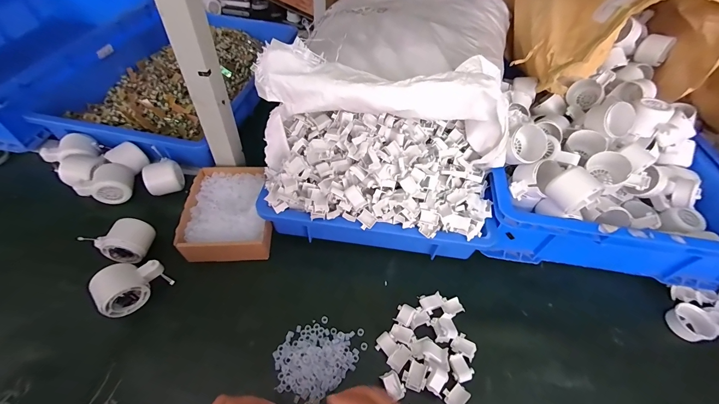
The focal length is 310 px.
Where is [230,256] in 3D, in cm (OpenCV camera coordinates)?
(-20.6, 8.7, 49.0)

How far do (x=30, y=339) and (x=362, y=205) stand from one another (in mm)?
493

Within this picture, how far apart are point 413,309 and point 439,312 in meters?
0.045

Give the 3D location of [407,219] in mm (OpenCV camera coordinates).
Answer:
(71, 26, 460)

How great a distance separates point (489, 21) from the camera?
26.16 inches

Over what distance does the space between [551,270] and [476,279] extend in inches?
5.39

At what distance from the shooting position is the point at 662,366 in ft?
1.483

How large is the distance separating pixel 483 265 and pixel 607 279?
0.697ft

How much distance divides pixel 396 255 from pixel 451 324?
0.140m

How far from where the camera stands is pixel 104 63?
28.67 inches

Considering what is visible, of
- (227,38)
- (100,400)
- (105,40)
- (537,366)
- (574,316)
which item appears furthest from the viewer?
(227,38)

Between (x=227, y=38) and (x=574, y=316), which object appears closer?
(x=574, y=316)

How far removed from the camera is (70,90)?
0.658 m

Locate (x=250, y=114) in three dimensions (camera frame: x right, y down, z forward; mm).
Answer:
(-258, -208, 729)

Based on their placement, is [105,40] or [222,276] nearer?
[222,276]

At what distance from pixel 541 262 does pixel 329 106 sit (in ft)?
1.475

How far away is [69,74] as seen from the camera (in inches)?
25.76

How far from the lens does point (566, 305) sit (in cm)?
49.5

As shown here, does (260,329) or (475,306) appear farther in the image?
(475,306)

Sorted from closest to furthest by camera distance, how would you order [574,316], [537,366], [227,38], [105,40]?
1. [537,366]
2. [574,316]
3. [105,40]
4. [227,38]

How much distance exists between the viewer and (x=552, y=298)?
500 mm

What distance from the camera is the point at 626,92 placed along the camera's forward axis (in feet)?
2.103

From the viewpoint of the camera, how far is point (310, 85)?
417 millimetres
